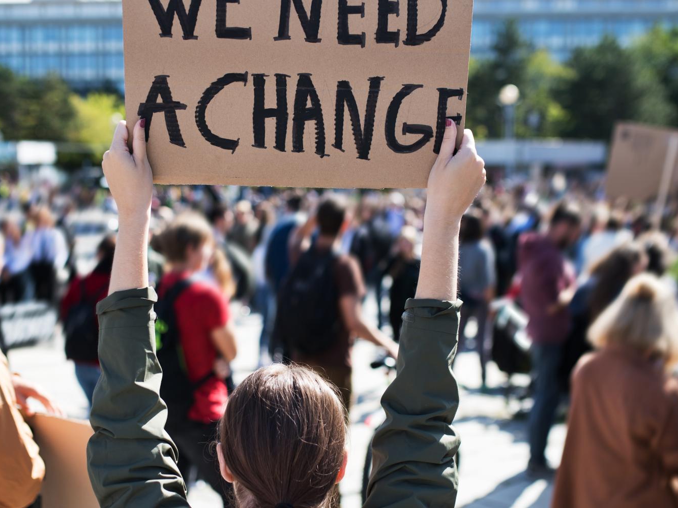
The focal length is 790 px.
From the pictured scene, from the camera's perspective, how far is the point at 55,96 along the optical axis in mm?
70943

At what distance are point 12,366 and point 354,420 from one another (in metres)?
4.21

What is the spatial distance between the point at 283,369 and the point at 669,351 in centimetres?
248

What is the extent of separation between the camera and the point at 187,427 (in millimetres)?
3597

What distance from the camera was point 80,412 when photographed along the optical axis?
6750 millimetres

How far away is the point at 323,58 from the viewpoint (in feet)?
5.71

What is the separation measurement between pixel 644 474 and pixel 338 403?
232cm

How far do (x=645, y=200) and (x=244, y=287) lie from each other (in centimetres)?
523

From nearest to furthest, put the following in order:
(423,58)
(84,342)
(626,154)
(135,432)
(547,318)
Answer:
(135,432) < (423,58) < (84,342) < (547,318) < (626,154)

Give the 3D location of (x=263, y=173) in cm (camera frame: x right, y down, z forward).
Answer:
(-17, -18, 174)

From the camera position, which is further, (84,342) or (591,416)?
(84,342)

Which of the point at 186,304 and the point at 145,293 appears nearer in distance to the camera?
the point at 145,293

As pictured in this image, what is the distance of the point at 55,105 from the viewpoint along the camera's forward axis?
2786 inches

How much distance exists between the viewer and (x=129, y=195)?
154 centimetres

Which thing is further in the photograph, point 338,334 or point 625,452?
point 338,334

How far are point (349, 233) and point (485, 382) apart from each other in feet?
10.7

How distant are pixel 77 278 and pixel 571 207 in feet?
13.2

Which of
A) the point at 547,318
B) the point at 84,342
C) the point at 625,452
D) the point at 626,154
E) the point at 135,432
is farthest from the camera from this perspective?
the point at 626,154

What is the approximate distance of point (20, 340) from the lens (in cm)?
927

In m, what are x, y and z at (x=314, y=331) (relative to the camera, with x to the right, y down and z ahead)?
(-0.14, 0.43, 4.43)

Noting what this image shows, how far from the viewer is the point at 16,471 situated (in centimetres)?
202

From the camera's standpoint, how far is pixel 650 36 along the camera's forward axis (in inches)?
3086

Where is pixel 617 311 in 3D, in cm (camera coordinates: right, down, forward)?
(120, 25, 351)
